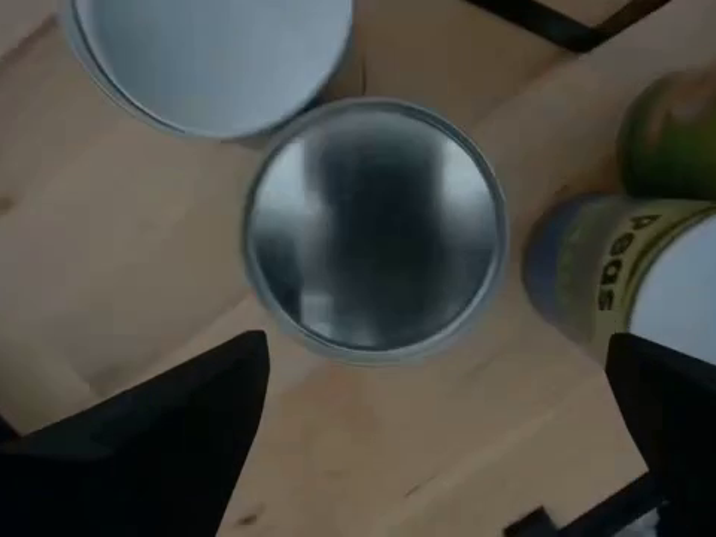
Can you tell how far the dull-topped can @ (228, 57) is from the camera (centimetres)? 11.4
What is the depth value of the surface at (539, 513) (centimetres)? 23.8
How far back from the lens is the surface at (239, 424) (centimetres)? 9.2
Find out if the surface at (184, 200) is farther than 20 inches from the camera no
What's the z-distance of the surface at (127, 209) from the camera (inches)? 8.6
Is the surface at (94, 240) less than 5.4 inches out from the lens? no
